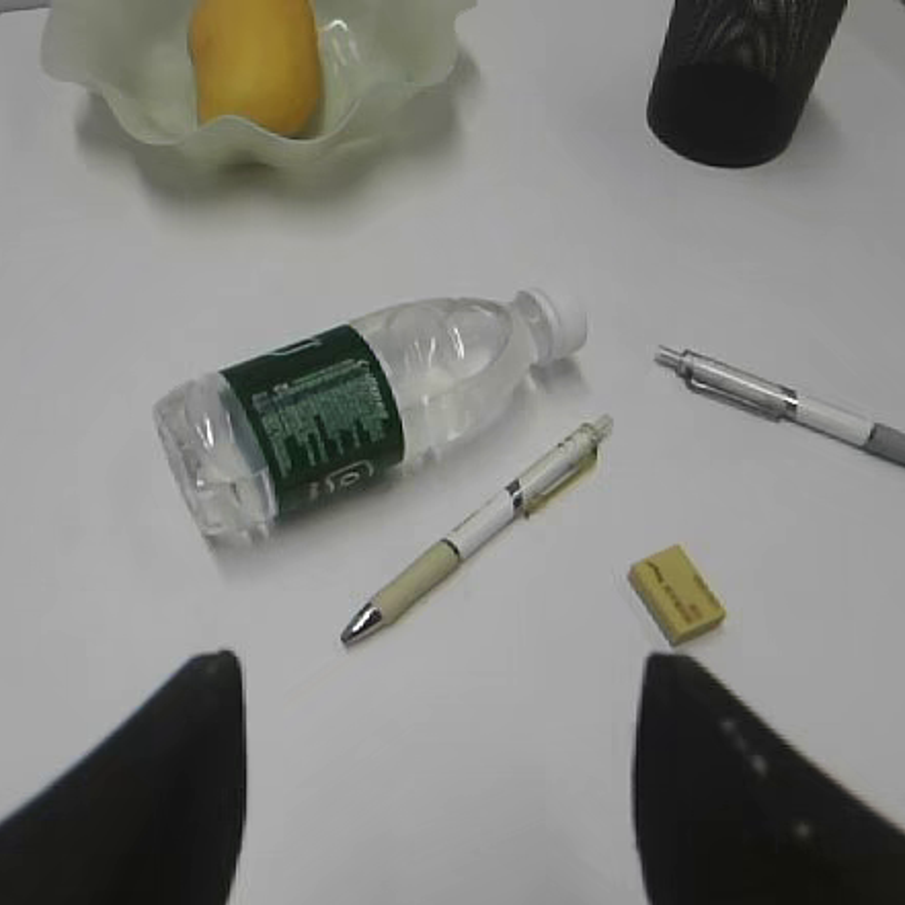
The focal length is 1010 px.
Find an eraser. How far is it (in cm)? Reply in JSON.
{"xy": [678, 596], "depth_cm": 37.2}
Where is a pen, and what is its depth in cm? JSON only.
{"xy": [477, 530], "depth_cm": 38.9}
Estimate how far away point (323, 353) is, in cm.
37.5
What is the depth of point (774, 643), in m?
0.37
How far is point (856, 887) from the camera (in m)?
0.07
